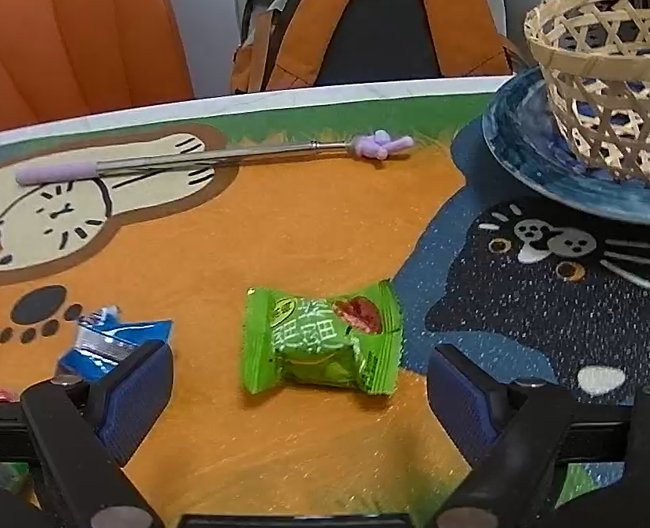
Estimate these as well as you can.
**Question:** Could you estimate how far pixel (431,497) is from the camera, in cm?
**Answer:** 17.6cm

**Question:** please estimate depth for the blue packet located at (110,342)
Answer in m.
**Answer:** 0.222m

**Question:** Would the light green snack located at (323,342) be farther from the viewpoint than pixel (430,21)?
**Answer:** no

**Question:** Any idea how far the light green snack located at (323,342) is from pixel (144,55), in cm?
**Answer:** 90.1cm

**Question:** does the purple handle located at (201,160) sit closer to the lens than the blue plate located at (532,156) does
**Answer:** no

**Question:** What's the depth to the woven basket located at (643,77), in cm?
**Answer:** 19.0cm

